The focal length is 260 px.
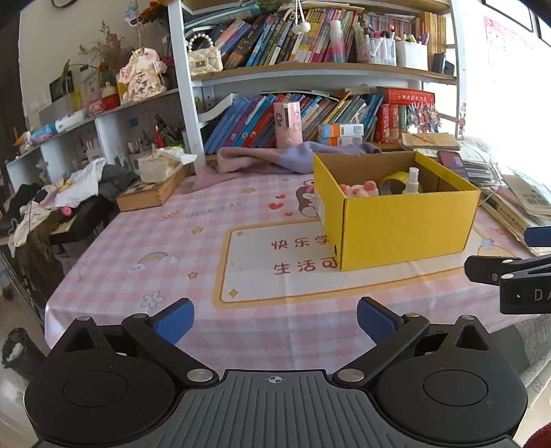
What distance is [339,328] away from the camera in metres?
0.33

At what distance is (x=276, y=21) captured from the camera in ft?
2.03

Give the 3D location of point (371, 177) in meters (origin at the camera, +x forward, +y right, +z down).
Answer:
(0.508, 0.200, -0.128)

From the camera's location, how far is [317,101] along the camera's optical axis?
0.78 m

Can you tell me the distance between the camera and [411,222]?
0.33 metres

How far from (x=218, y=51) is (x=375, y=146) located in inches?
22.75

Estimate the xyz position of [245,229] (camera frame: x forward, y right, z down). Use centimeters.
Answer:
(49.8, -6.1, -1.7)

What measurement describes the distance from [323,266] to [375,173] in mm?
253

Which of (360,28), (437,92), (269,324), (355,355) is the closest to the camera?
(269,324)

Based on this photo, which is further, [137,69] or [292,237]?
[137,69]

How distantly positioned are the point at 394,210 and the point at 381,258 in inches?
3.28

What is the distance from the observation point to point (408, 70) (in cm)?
62.6

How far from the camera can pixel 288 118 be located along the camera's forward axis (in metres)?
0.72

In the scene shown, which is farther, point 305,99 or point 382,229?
point 305,99

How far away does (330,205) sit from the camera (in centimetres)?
39.5

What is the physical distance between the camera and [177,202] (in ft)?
2.13

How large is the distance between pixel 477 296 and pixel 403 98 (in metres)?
0.78

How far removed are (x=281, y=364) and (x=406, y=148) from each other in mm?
682

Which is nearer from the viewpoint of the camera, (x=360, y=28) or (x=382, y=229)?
(x=382, y=229)

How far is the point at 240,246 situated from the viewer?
45.3 centimetres

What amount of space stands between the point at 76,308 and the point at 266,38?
2.942ft

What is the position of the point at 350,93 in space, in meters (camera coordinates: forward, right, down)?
(0.798, 0.266, -0.521)

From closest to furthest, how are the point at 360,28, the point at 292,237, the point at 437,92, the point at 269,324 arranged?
the point at 269,324 → the point at 292,237 → the point at 360,28 → the point at 437,92
